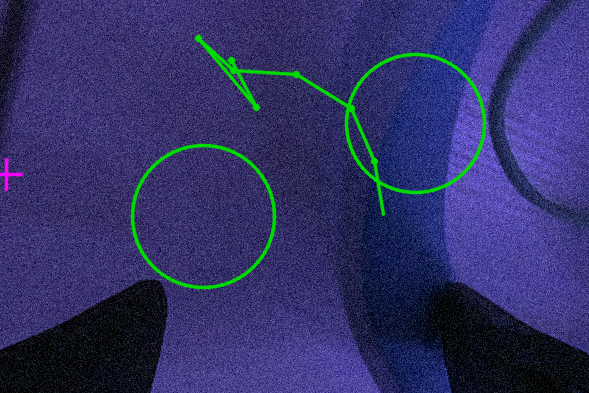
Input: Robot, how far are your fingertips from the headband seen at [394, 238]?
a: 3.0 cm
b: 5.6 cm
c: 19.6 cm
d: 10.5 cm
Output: a: 3.0 cm
